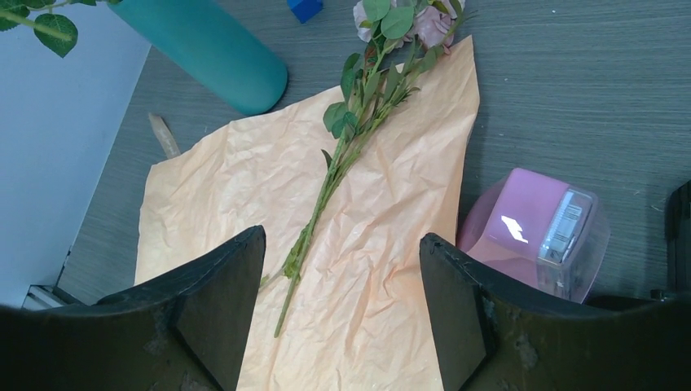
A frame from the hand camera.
> Is the camera closer to the pink box located at (534, 224) than to the flat orange wrapping paper located at (383, 244)?
(1) No
(2) Yes
2
> Distance of the teal vase located at (212, 49) from the lens?
(1) 41 cm
(2) 26 cm
1
> need distance the flat orange wrapping paper located at (383, 244) to the teal vase located at (212, 49)
(1) 51 cm
(2) 30 cm
2
> How much distance separates the camera from the surface at (270, 76)?
(1) 48 cm
(2) 28 cm
1
